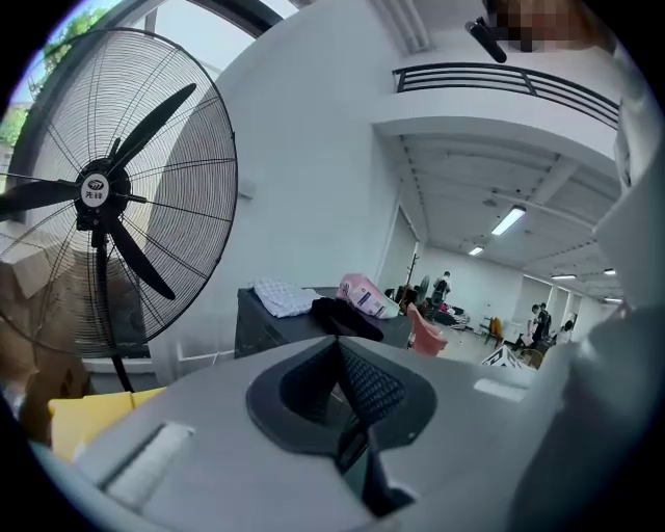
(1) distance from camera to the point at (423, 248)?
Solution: 526.2 centimeters.
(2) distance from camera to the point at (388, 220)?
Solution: 208.1 centimeters.
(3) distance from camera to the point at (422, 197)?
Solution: 280.8 centimeters.
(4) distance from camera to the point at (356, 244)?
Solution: 156.0 centimeters.
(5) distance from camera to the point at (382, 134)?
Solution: 128.5 centimeters.
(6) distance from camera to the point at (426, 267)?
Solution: 512.8 centimeters.
